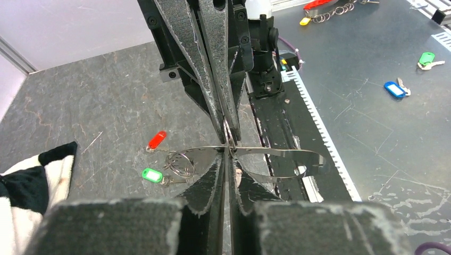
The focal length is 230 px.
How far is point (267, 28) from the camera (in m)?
0.47
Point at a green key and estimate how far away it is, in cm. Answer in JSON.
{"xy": [428, 56], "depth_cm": 51.2}
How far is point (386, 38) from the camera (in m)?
0.57
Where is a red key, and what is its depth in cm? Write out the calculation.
Pixel: (157, 139)
Edges: (149, 147), (165, 132)
Size in pixels = √((165 - 149)² + (147 - 132)²) = 22 px
Physical size ≈ 4.8 cm
Depth = focal length × physical size / size in pixels = 230 × 4.8 / 22 = 50.2 cm
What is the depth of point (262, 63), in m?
0.54
